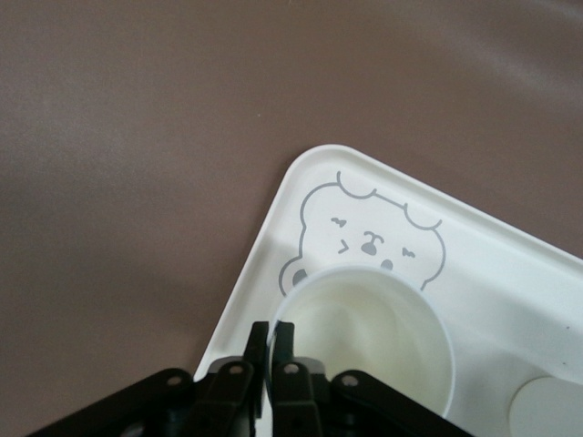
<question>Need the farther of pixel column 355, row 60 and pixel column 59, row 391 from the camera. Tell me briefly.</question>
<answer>The more distant is pixel column 355, row 60.</answer>
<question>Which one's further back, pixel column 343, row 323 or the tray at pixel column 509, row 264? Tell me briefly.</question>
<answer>The tray at pixel column 509, row 264 is further away.</answer>
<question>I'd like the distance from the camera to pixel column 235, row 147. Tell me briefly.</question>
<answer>Maybe 8.9 inches.</answer>
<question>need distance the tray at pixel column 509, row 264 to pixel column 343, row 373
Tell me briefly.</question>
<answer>Roughly 7.2 inches.</answer>
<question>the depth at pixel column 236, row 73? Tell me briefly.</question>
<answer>Looks like 9.1 inches.</answer>
